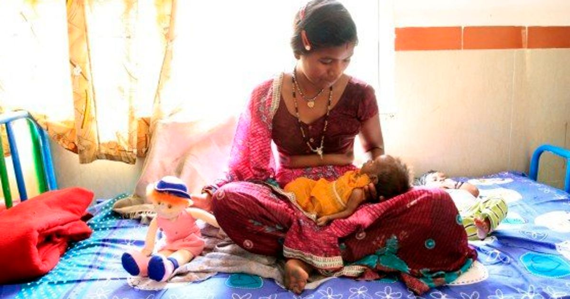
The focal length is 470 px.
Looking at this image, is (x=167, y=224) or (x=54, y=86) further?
(x=54, y=86)

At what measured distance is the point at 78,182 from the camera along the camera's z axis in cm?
230

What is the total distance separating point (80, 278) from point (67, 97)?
3.22 feet

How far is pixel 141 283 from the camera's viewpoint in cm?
141

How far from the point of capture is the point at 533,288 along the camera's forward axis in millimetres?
1309

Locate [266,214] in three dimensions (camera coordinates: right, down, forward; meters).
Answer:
(-0.06, 0.20, 1.43)

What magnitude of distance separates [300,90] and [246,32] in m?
0.54

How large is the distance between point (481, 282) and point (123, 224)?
1.34 m

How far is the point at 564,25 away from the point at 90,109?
228 centimetres

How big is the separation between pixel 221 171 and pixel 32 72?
0.94 meters

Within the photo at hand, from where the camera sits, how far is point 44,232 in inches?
62.5

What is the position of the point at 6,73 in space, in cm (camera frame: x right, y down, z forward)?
(-123, -34, 207)

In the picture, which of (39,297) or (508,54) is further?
(508,54)

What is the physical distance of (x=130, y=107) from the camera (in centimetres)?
207

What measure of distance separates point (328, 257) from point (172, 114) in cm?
108

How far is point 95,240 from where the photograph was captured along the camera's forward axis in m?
1.74

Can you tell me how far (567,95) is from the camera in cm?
235

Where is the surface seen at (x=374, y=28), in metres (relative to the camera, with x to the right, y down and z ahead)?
(0.41, -0.56, 2.17)

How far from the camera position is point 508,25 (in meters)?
2.26

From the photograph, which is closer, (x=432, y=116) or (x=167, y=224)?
(x=167, y=224)

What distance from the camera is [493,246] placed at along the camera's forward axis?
1.56 m
